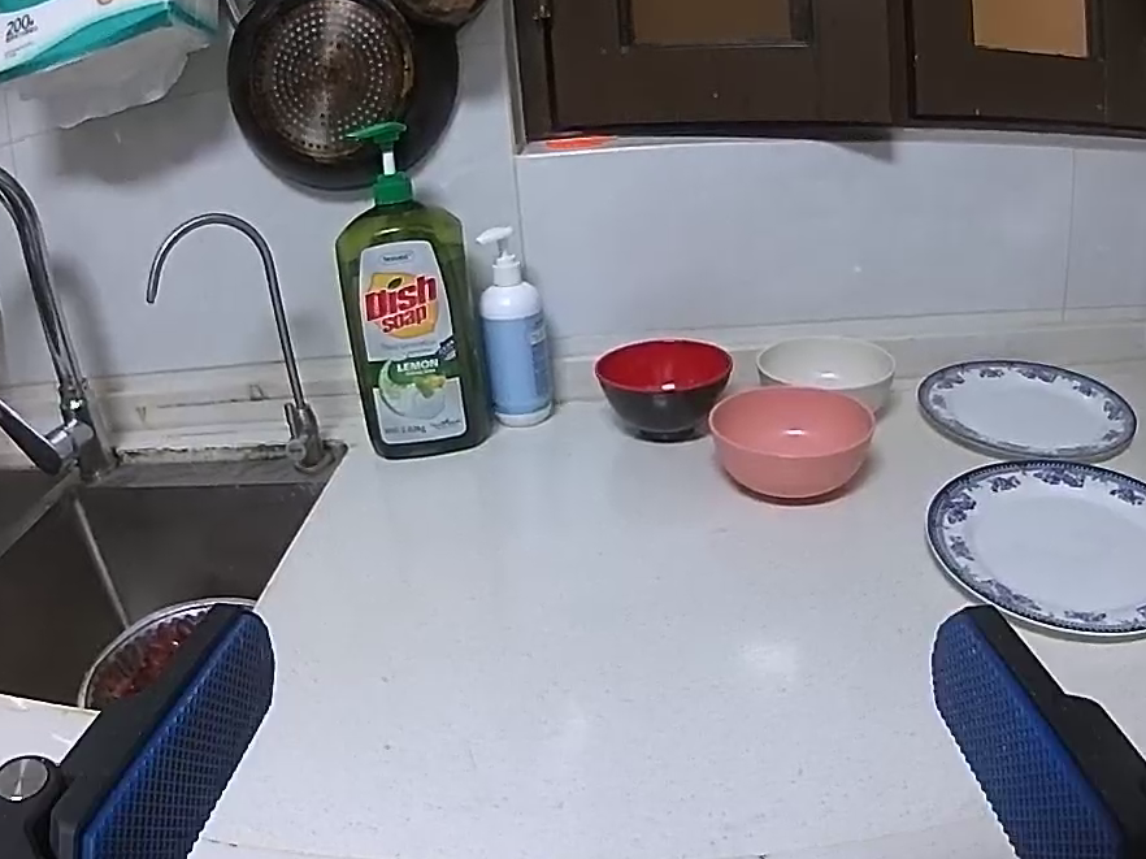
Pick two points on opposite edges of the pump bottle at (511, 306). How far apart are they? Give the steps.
Physical span ≈ 18.4 cm
Opposite edges: (500, 229), (528, 426)
Apparent span = sqrt((528 - 500)^2 + (426 - 229)^2) = 199 px
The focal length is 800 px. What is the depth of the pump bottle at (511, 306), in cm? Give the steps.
Depth = focal length * physical span / apparent span = 800 * 18.4 / 199 = 74.0 cm
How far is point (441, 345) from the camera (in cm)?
66.6
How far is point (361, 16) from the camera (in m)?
0.624
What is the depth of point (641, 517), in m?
0.585
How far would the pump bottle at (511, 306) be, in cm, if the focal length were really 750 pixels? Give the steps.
Depth = focal length * physical span / apparent span = 750 * 18.4 / 199 = 69.3 cm
